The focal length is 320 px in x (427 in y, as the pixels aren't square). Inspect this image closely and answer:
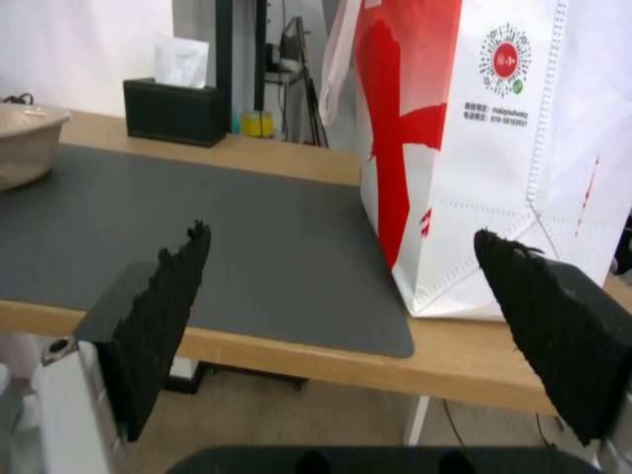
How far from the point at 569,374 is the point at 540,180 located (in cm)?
27.1

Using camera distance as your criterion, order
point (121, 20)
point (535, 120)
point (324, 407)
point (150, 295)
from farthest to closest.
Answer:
point (324, 407)
point (121, 20)
point (535, 120)
point (150, 295)

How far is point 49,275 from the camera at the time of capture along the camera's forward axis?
333 millimetres

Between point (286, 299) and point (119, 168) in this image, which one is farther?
point (119, 168)

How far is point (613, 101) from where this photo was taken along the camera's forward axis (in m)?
0.29

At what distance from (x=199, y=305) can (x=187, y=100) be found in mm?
518

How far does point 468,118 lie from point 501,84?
0.04 metres

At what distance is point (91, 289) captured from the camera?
324mm

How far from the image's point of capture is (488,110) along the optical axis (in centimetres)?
28.9

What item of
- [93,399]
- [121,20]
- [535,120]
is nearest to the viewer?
[93,399]

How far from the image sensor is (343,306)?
0.35m

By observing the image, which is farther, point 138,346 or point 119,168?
point 119,168

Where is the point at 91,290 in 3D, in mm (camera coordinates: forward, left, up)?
(324, 229, -38)

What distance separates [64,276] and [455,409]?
138.4 cm

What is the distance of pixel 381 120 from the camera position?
1.136 feet

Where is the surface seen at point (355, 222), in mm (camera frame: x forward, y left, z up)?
(517, -64, 22)

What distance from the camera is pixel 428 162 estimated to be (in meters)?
0.31

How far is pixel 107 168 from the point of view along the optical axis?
22.45 inches

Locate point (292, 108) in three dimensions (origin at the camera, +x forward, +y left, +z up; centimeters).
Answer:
(226.8, 16.8, 70.0)

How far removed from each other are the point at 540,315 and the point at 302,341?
0.23 m

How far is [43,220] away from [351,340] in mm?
412

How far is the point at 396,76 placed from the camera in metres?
0.32

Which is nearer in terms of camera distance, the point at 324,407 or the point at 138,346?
the point at 138,346
